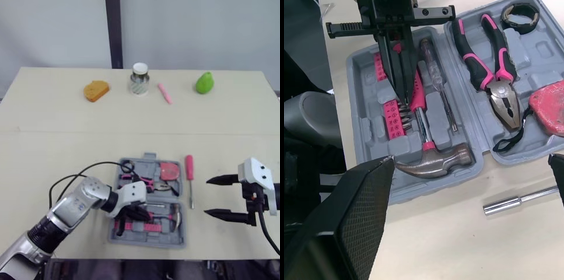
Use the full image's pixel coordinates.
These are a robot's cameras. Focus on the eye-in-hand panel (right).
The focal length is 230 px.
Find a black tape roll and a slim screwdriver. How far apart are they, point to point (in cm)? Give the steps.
Black tape roll: pixel (522, 12), depth ≈ 27.4 cm
Slim screwdriver: pixel (438, 81), depth ≈ 25.3 cm
Offset across the image ≈ 13.6 cm
Depth offset = 27.4 - 25.3 = 2.1 cm
Distance = √(offset across the image² + depth offset²) = √(13.6² + 2.1²) = 13.8 cm
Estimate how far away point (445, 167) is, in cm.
21.9
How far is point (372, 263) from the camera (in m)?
0.074
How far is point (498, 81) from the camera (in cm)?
23.9
